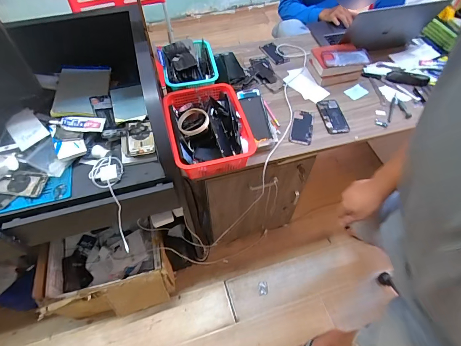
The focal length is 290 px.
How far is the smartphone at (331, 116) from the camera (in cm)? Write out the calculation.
Opposite edges: (325, 99), (340, 133)
Real span across the view ≈ 12.4 cm
Span in the image = √((340 − 325)² + (133 − 99)²) = 37 px
Depth = focal length × real span / span in the image = 290 × 12.4 / 37 = 97.2 cm
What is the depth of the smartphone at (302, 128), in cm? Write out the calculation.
Opposite edges: (300, 110), (301, 144)
Real span across the view ≈ 10.9 cm
Span in the image = √((301 − 300)² + (144 − 110)²) = 34 px
Depth = focal length × real span / span in the image = 290 × 10.9 / 34 = 93.0 cm
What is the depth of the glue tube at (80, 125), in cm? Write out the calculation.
Opposite edges: (49, 122), (104, 125)
Real span across the view ≈ 15.9 cm
Span in the image = √((104 − 49)² + (125 − 122)²) = 55 px
Depth = focal length × real span / span in the image = 290 × 15.9 / 55 = 83.8 cm
